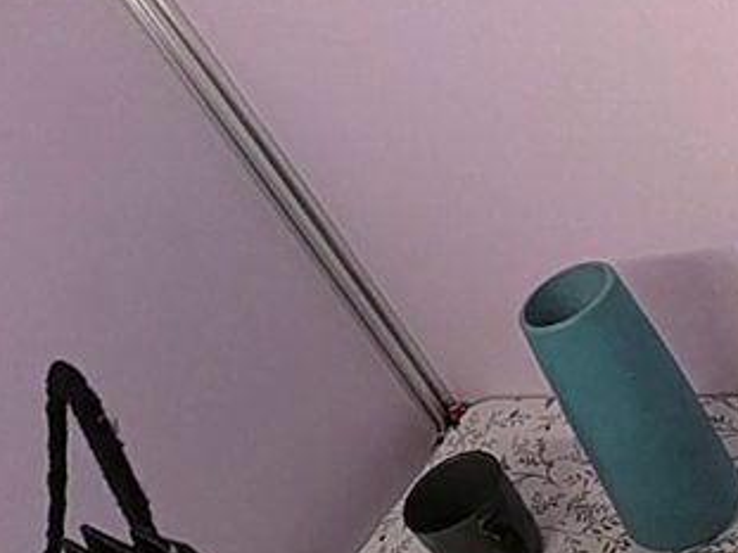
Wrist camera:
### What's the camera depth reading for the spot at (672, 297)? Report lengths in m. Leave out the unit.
0.639

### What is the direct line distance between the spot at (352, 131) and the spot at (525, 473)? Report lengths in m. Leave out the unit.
0.360

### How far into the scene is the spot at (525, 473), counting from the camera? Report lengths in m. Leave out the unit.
0.737

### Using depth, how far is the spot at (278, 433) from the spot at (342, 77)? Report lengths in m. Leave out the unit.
0.366

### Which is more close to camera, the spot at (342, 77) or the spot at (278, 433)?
spot at (342, 77)

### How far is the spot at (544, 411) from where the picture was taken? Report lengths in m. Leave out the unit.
0.803

